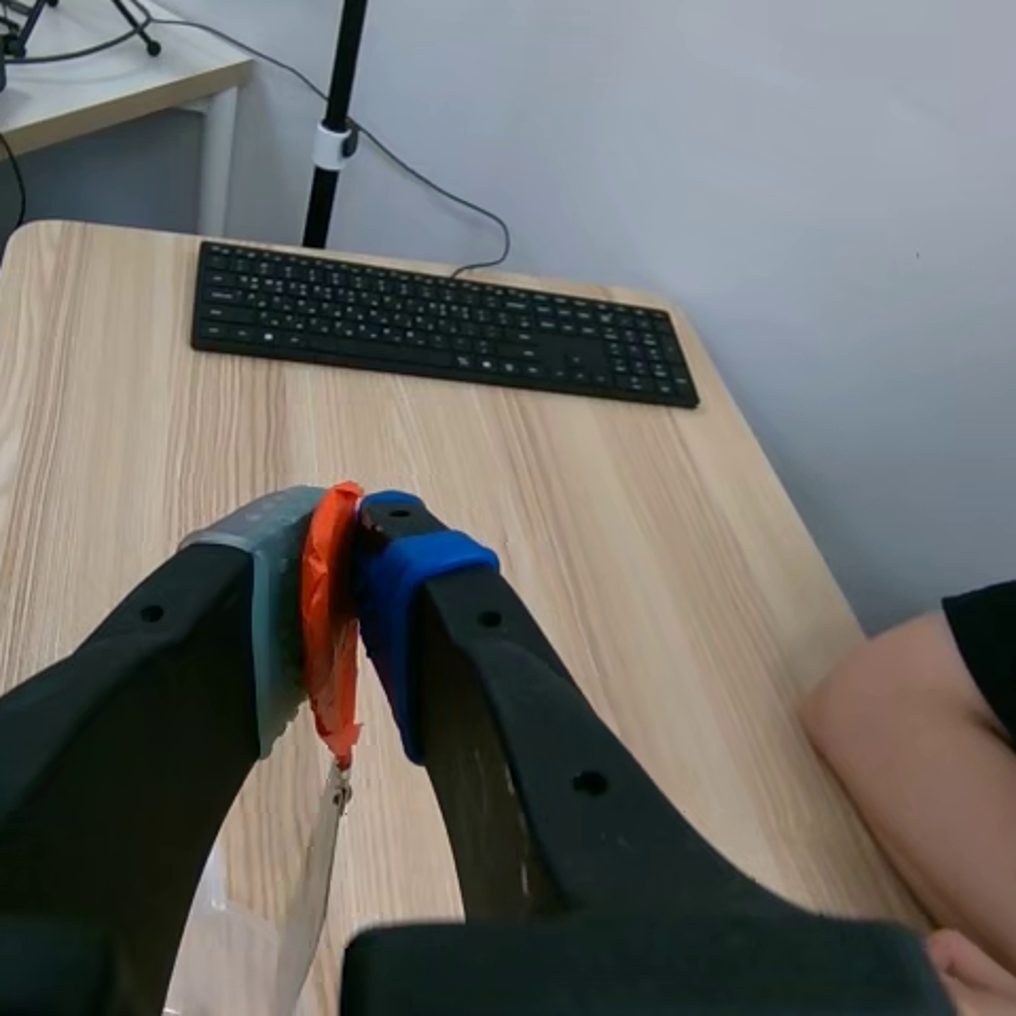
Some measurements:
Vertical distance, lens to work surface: 41.1 centimetres.
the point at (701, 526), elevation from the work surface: 0.0 centimetres.
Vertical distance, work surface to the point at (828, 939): 36.8 centimetres.
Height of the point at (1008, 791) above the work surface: 9.0 centimetres.
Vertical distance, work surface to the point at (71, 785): 34.0 centimetres.
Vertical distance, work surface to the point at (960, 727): 8.7 centimetres.
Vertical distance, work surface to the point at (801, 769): 0.0 centimetres.
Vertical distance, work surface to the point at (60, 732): 34.2 centimetres.
